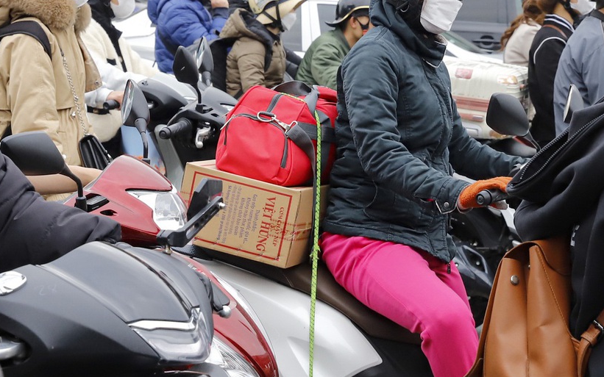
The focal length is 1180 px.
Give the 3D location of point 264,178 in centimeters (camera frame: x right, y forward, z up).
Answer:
(-13, 408, 4)

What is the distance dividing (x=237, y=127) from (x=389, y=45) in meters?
0.60

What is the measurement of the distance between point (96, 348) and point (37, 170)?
41.2 inches

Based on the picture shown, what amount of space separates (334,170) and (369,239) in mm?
290

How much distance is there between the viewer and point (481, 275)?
4.95m

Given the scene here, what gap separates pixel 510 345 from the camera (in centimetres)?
256

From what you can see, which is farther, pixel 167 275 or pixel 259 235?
pixel 259 235

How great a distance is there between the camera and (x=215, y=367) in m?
2.57

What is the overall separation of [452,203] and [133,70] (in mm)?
4462

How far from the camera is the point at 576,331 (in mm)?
2531

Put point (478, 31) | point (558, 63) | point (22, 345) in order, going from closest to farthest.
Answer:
point (22, 345) < point (558, 63) < point (478, 31)

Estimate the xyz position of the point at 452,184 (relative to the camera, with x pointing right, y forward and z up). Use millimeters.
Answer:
(465, 3686, 14)

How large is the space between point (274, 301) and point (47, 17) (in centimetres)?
183

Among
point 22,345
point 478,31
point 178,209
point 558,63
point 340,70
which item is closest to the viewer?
point 22,345

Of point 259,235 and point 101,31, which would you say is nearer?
point 259,235

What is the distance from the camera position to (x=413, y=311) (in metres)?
3.86

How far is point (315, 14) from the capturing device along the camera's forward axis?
12.7 m

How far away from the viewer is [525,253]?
260 cm

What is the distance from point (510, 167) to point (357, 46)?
0.75 metres

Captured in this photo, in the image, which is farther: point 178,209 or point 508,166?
point 508,166

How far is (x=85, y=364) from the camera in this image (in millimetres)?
2256

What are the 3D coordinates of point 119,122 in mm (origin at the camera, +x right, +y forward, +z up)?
(-895, 5783, 325)

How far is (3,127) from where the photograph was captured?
5045 mm
